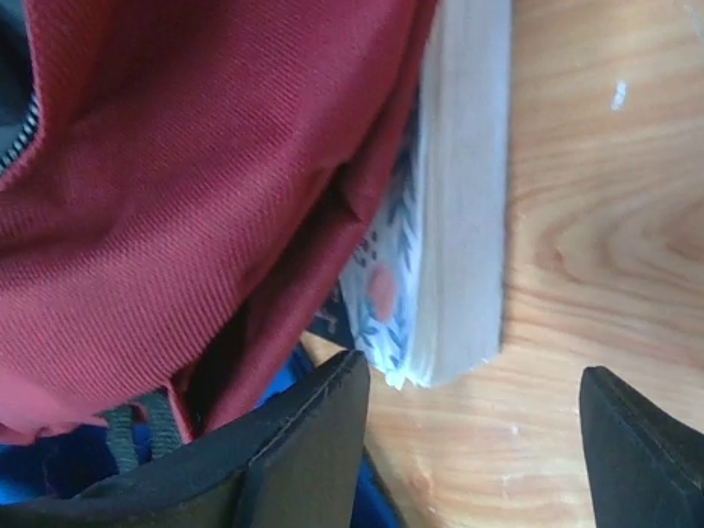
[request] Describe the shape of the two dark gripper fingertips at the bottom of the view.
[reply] They are angular and taper towards blunt, slightly rounded tips.
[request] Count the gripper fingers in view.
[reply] Two
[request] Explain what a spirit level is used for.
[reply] A spirit level is used to check whether a surface is perfectly horizontal or vertical.
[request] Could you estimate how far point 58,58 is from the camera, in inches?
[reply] 4.3
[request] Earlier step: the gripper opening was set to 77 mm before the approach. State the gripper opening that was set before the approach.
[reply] 77 mm
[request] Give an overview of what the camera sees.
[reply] A red fabric item with a dark zip fills the upper left, partly covering a book or stack of pages with a floral pattern. They rest by a light wood-grain surface, with some blue material at the lower left. Two dark gripper fingers reach in from the bottom.
